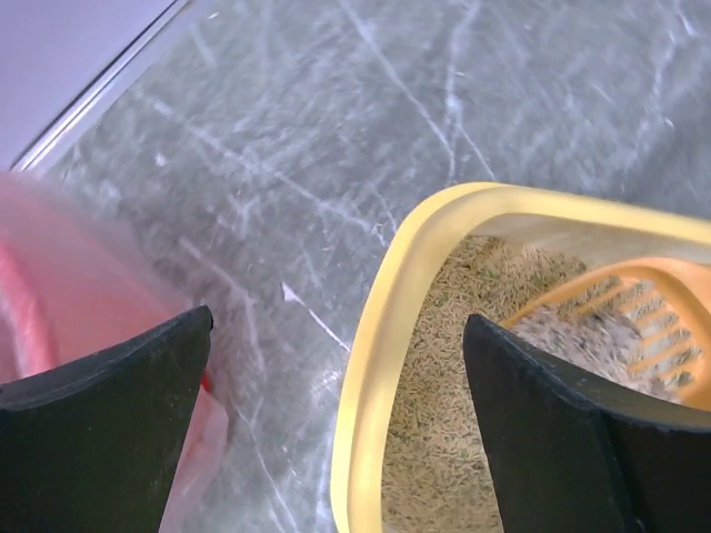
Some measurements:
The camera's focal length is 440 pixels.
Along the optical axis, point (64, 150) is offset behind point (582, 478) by 38.5 cm.
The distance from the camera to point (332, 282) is 39.5 cm.
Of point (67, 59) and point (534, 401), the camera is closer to point (534, 401).
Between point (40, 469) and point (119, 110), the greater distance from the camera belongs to point (119, 110).
